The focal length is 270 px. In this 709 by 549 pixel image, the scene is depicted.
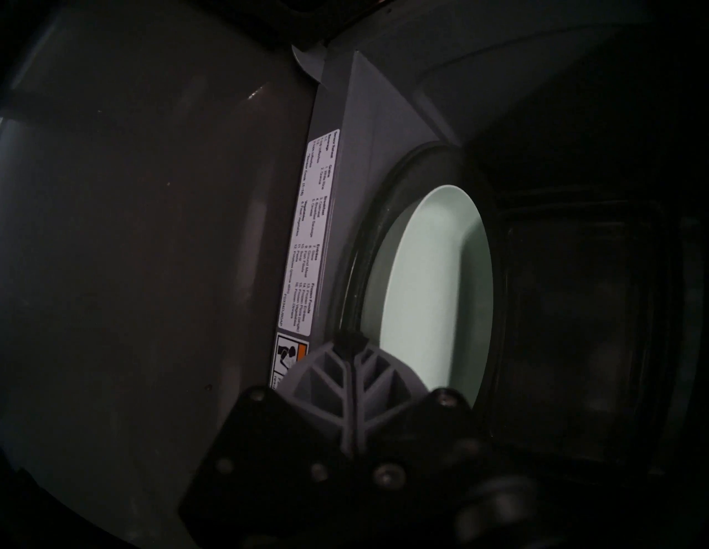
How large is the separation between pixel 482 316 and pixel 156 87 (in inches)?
11.64

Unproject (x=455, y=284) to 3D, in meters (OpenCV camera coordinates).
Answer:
(0.094, 0.014, 0.239)

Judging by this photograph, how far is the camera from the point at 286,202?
0.170m

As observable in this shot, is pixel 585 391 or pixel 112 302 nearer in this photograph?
pixel 112 302

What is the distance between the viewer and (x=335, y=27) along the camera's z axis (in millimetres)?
142

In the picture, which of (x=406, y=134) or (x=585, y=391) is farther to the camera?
(x=585, y=391)

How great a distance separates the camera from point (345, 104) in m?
0.149

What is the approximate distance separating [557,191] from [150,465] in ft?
1.460

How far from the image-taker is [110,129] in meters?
0.099

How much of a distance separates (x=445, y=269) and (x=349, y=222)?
0.382 feet

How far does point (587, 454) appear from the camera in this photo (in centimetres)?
26.0

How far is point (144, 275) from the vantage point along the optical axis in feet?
0.376

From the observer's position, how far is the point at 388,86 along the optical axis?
0.574ft

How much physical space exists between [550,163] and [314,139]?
245mm

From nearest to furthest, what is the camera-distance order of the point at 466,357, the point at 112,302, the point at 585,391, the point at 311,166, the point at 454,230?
the point at 112,302 < the point at 311,166 < the point at 454,230 < the point at 466,357 < the point at 585,391

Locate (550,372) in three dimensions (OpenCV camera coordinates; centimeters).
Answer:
(26.1, 13.7, 31.6)

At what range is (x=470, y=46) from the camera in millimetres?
139

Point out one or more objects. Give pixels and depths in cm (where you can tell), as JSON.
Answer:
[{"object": "round glass tray", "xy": [383, 200]}, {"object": "plate", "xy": [434, 284], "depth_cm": 21.8}]
